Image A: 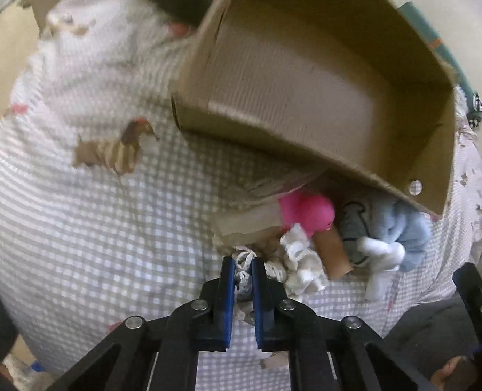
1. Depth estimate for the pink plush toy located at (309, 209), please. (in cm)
~15.4 centimetres
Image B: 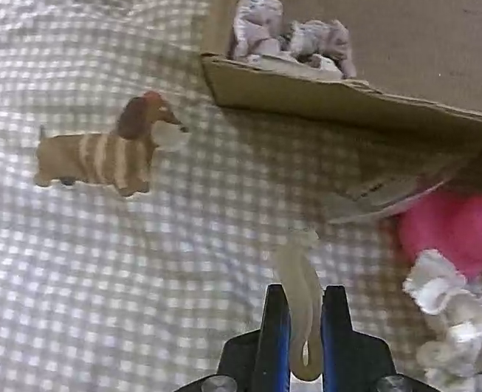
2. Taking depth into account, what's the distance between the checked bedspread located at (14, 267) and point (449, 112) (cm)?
~17.2 centimetres
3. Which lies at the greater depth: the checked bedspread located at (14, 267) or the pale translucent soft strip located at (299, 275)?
the checked bedspread
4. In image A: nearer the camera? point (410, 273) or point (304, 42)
point (304, 42)
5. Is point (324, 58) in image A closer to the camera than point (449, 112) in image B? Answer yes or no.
no
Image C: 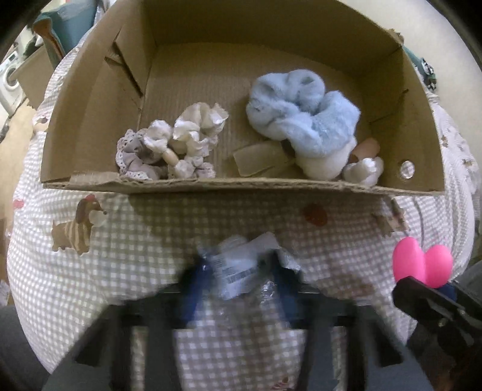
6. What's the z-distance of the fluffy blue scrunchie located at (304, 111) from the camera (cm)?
~13.3 centimetres
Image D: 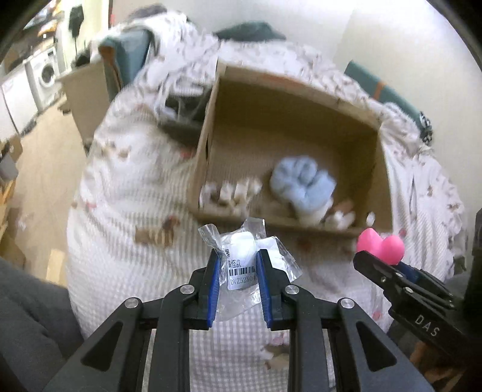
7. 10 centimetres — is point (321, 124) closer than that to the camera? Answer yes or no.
no
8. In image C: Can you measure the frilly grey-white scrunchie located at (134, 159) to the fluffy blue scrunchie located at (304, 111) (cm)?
~13.7 centimetres
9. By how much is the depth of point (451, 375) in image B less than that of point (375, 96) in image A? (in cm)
7.8 centimetres
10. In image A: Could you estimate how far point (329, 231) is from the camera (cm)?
~17.9 centimetres
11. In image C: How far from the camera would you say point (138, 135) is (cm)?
~11.3 centimetres
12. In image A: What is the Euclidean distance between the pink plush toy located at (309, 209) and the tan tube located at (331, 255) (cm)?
~5.3 centimetres
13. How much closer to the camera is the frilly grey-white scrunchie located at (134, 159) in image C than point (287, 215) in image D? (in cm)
16.2 centimetres
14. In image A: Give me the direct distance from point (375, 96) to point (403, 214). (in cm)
~16.8 centimetres
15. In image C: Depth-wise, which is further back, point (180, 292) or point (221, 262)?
point (221, 262)
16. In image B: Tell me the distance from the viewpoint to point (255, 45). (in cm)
~17.5 centimetres
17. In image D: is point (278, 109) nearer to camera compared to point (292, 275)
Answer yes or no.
no
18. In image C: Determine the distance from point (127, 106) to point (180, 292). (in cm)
~13.8 centimetres
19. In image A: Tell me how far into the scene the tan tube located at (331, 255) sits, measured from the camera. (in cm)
~17.1 centimetres
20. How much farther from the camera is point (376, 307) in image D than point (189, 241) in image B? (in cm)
3.0 centimetres
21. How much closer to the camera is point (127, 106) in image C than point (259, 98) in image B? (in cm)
5.8 centimetres
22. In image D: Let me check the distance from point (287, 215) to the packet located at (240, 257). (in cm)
~17.5 centimetres
